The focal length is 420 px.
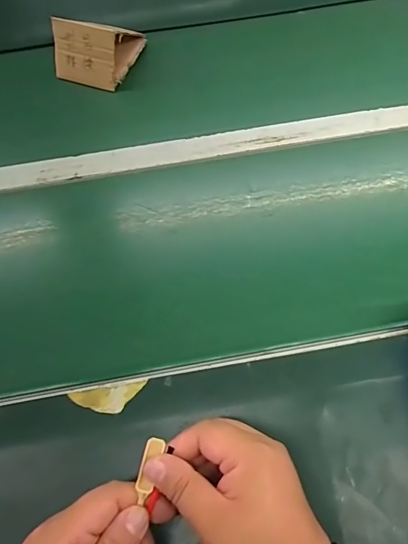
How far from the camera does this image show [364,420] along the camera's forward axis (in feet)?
1.173

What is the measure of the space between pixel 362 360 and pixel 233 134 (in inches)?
12.69

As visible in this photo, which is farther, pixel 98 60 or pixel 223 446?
pixel 98 60

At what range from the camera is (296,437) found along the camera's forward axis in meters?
0.364

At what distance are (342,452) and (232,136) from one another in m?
0.378

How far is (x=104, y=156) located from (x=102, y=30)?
0.584 ft

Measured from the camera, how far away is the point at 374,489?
0.339 meters

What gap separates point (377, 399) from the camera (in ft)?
1.191

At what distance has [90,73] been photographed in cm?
60.9

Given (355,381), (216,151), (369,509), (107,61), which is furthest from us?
(107,61)

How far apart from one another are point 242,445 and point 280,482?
0.106 feet

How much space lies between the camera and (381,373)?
1.221 ft

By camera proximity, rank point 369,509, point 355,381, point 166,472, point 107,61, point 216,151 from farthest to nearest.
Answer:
1. point 107,61
2. point 216,151
3. point 355,381
4. point 369,509
5. point 166,472

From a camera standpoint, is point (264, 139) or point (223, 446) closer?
point (223, 446)

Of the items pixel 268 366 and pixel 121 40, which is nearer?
pixel 268 366

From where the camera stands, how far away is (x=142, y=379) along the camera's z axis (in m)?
0.403

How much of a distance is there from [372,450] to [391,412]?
0.114 ft

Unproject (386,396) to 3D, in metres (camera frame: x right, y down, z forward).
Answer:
(0.159, 0.106, 0.363)

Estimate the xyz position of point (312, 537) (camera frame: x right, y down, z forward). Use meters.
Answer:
(0.068, 0.160, 0.273)

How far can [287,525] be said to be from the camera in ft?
0.892

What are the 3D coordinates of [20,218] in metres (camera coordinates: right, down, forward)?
(-0.304, -0.095, 0.740)

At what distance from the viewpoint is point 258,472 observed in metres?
0.282

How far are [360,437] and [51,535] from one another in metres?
0.232
